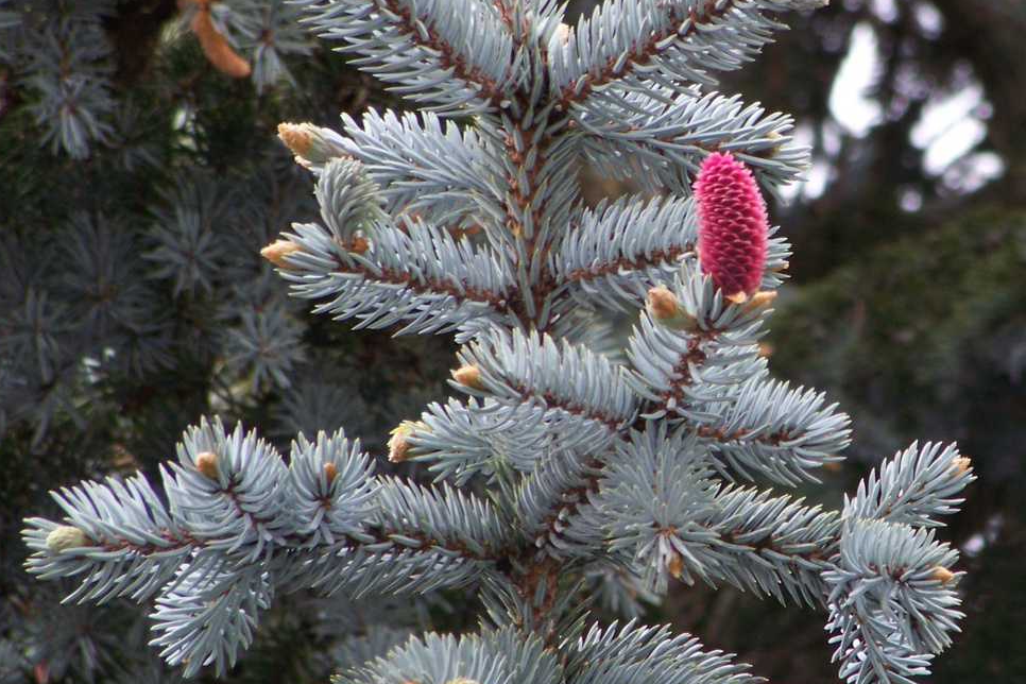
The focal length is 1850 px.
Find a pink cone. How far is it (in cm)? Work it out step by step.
Pixel: (731, 224)
Edge pixels: (719, 153), (740, 292)
Span in pixels = √((740 - 719)² + (292 - 153)²) = 141 px
True span ≈ 4.2 cm
Depth = focal length × true span / span in pixels = 1850 × 4.2 / 141 = 55.1 cm
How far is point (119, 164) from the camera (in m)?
0.85
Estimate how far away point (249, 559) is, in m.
0.59
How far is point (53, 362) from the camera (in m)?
0.82
